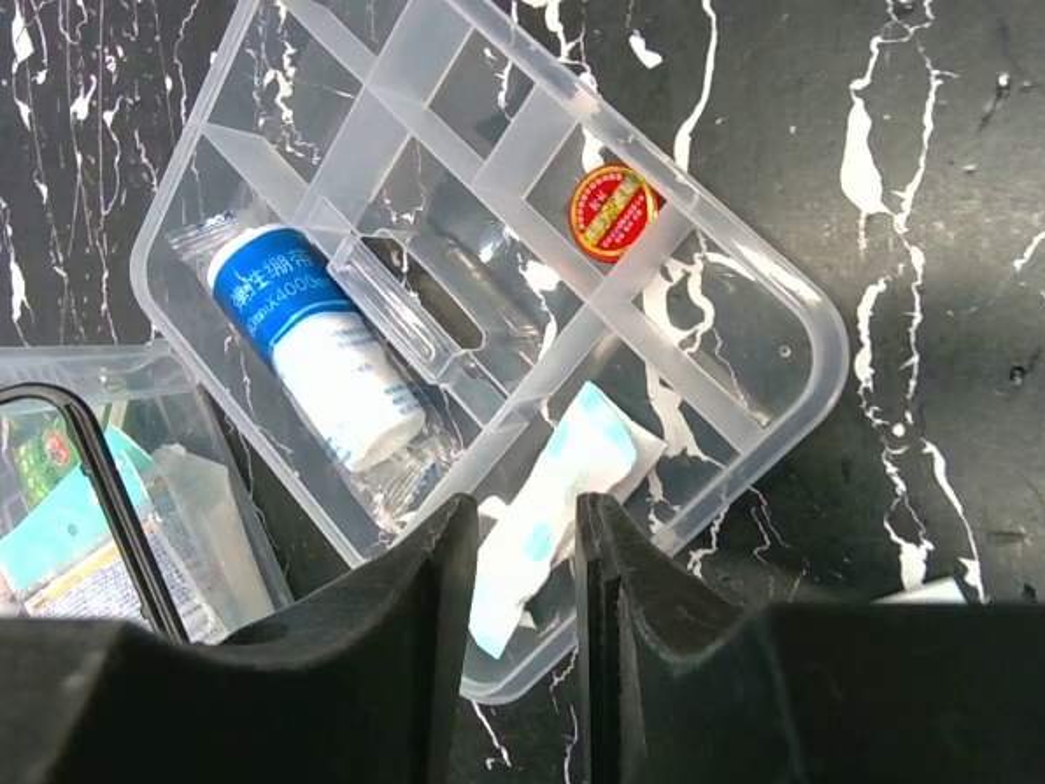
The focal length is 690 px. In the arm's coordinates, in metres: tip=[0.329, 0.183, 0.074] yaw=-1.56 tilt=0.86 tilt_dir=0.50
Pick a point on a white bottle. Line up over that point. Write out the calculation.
White bottle: at (270, 281)
Going straight down, the gripper lands at: (622, 461)
Offset right in the image ≈ -0.104 m
Offset up in the image ≈ 0.051 m
Image right, in the arm's axes = (cos(yaw), sin(yaw)) = (cos(-1.56), sin(-1.56)) = (0.011, -1.000)
Image up, in the arm's axes = (-sin(yaw), cos(yaw)) = (1.000, 0.011)
Move = offset right × image right + offset up × image up = -0.104 × (0.011, -1.000) + 0.051 × (1.000, 0.011) = (0.050, 0.105) m
Target = tip + move = (0.329, 0.183) + (0.050, 0.105) = (0.379, 0.288) m
Distance to move = √(0.050² + 0.105²) = 0.116 m
Lined up to begin with (within 0.02 m)? 0.116 ≥ 0.02, so no
